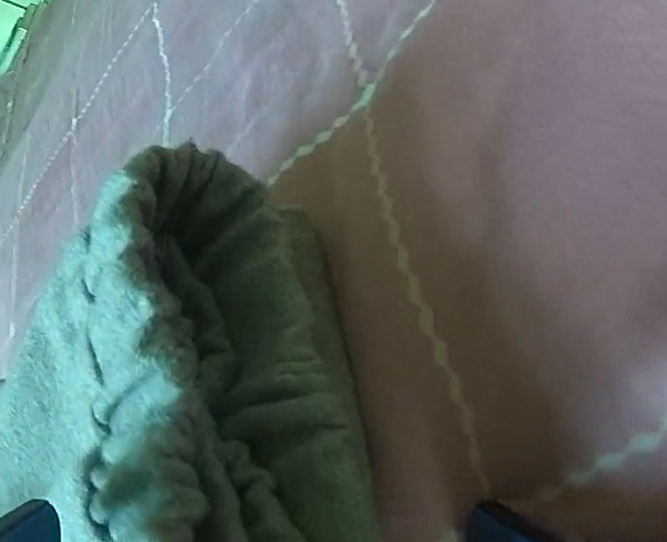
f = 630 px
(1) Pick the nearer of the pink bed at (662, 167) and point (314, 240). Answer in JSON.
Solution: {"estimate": "pink bed at (662, 167)"}
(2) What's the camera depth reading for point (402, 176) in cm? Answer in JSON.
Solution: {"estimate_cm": 19.3}
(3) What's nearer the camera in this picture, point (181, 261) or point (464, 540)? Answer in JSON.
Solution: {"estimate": "point (464, 540)"}
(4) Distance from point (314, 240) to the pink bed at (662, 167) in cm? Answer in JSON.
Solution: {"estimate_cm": 10.9}
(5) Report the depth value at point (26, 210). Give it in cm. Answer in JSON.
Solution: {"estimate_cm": 62.6}
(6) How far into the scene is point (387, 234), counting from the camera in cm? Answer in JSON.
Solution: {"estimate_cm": 19.0}
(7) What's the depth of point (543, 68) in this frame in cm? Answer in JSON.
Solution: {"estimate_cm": 16.2}
